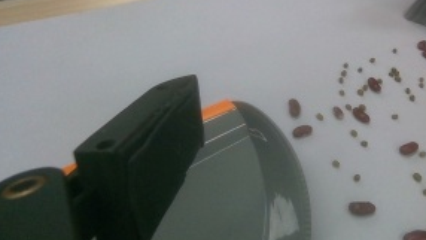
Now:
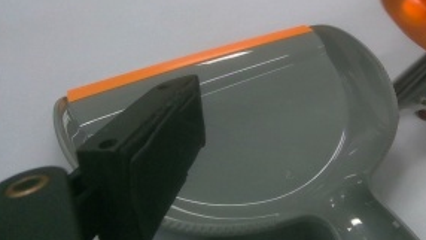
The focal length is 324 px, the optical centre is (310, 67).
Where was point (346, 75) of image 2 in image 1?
[270, 166]
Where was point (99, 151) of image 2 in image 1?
on the gripper
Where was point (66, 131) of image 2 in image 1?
out of view
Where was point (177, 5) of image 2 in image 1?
[79, 86]
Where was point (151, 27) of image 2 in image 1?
[38, 123]
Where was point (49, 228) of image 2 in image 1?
on the gripper
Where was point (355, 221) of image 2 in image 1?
out of view
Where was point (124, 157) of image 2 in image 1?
on the gripper
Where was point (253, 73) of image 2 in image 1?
hidden
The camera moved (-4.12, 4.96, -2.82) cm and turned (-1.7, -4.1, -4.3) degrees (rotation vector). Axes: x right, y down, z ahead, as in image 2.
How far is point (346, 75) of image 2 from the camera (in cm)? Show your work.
In image 1: (270, 166)
Lens distortion: small
Corrected for the turn = (270, 166) rotated by (1.7, 4.1, 4.3) degrees = (287, 153)
Parallax in y = 153 − 75 = 78 px
Pixels from centre = 153 − 67 = 86 px
Depth = (focal length × move down − pixels from centre × move ahead) / parallax = (324 × 4.96 − 86 × (-2.82)) / 78 = (1607.04 − (-242.52)) / 78 = 1849.56 / 78 = 23.7 cm
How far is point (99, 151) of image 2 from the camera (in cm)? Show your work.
In image 1: it moves with the camera, so can't triangulate
Depth ≈ 5.7 cm
